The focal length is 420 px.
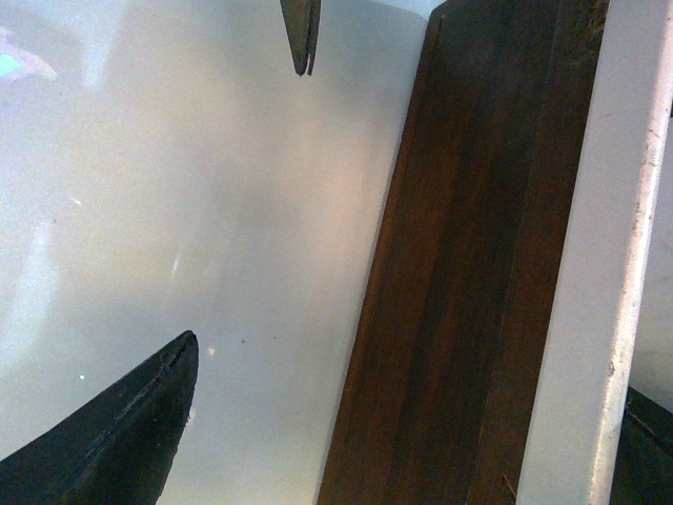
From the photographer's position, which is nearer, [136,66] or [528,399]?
[528,399]

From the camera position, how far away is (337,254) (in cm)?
24.2

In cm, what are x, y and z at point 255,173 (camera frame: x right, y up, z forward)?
(-4.2, 4.3, 21.5)

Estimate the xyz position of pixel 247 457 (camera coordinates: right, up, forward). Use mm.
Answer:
(-46, -103, 215)

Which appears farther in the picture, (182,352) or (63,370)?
(63,370)

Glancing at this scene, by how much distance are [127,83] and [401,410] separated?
0.648 feet

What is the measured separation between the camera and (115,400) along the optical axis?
7.5cm

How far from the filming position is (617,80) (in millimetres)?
87

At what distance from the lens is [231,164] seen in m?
0.208

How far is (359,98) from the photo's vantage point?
0.812 feet

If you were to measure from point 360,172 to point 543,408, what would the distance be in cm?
18.8

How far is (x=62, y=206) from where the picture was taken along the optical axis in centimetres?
17.2

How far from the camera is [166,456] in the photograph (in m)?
0.088

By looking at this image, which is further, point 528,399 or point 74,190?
point 74,190

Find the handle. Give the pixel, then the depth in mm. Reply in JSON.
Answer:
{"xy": [598, 263], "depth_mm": 80}

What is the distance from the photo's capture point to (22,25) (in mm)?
165

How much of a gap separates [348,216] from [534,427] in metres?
0.176

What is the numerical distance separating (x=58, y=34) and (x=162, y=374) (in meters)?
0.166
